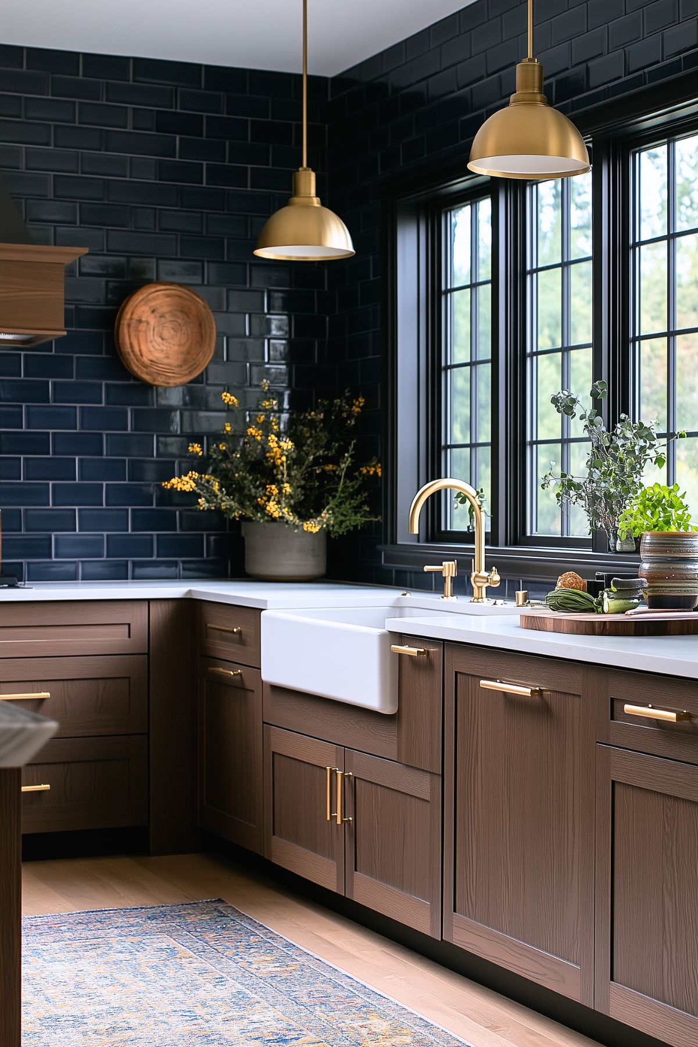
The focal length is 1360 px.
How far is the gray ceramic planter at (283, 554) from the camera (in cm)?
514.5
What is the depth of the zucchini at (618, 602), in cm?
318.8
